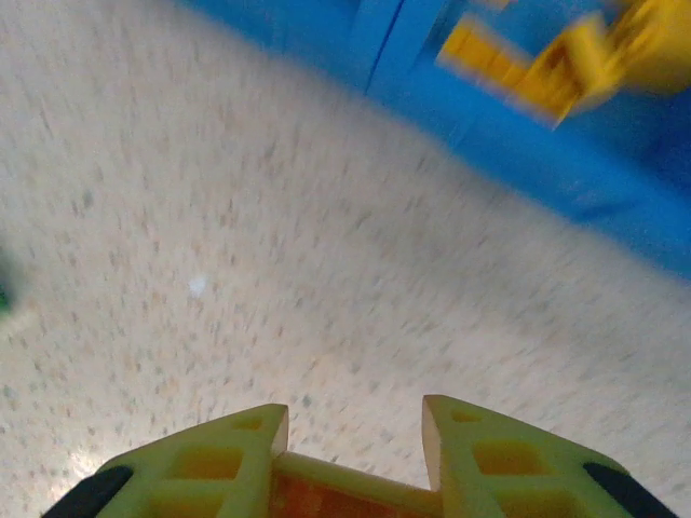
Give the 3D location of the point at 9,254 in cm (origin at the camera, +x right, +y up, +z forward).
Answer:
(-15.0, 0.4, 18.6)

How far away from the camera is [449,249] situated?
0.681ft

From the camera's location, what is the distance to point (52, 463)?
179 mm

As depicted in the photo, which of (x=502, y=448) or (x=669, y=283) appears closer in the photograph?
(x=502, y=448)

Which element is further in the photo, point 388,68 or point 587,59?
point 587,59

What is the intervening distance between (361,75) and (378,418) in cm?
14.9

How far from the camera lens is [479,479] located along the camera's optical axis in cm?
6.0

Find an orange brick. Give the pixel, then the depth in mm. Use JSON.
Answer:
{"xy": [346, 491], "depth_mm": 71}

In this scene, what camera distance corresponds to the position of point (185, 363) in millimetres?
189

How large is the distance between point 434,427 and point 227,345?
136 mm

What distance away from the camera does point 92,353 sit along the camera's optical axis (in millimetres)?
185

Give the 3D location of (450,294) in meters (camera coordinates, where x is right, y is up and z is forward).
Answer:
(0.050, -0.015, 0.206)

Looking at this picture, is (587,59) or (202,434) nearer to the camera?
(202,434)

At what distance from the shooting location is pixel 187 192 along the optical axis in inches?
7.75

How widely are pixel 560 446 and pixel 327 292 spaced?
0.459ft

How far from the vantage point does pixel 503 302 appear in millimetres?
208

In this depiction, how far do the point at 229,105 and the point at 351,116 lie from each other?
0.06 m

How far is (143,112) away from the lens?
0.650 feet
